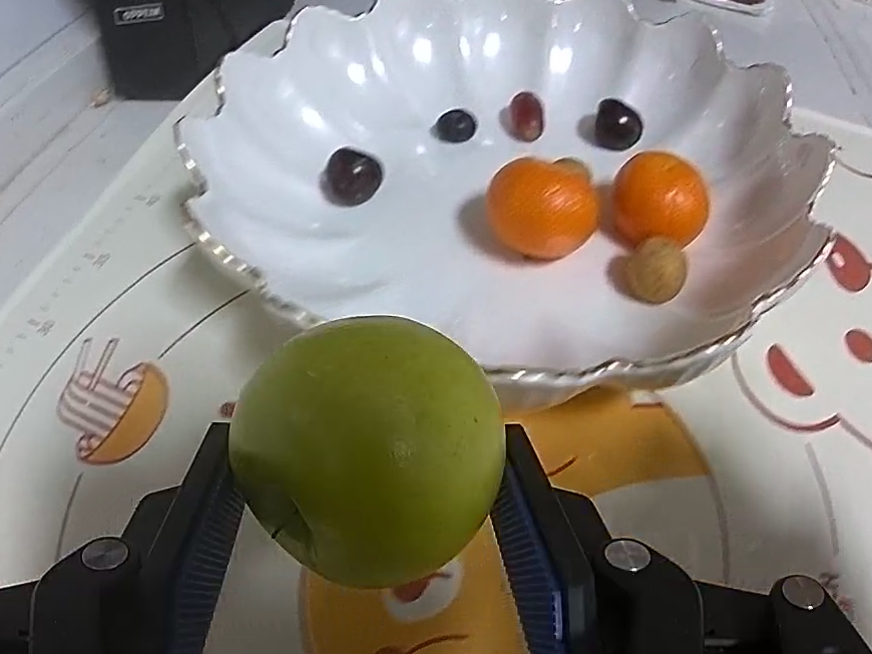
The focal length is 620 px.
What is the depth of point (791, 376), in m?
0.214
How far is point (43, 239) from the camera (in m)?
0.332
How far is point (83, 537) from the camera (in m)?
0.206
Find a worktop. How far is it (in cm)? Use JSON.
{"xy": [37, 189], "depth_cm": 37.0}
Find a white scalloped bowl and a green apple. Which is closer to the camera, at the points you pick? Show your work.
White scalloped bowl: at (764, 162), depth ~ 24.2 cm
Green apple: at (366, 448), depth ~ 8.9 cm
Comparison: 8.9 < 24.2
Answer: green apple
